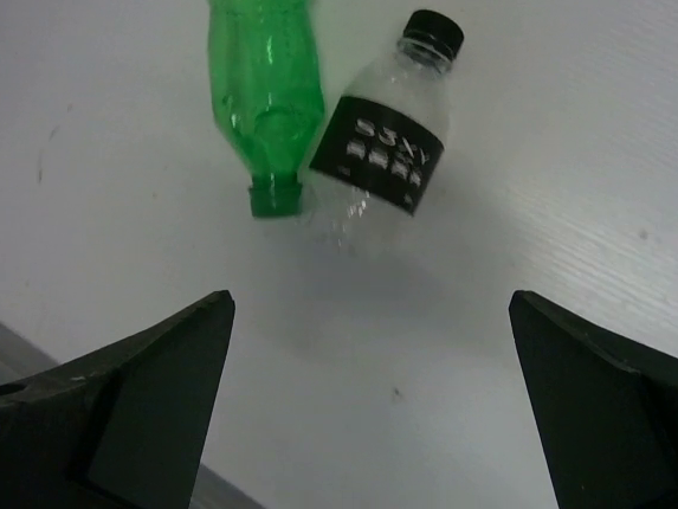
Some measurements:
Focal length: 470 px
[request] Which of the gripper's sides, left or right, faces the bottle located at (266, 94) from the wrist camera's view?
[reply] left
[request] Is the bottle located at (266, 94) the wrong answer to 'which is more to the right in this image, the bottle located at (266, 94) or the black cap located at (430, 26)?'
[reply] yes
